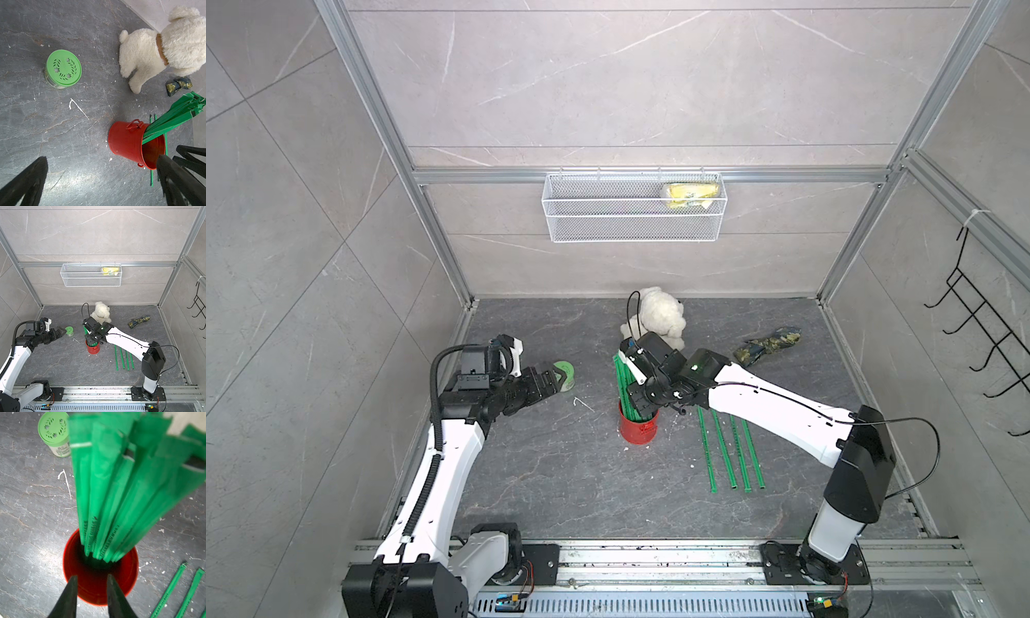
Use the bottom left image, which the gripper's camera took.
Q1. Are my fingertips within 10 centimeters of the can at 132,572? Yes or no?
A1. Yes.

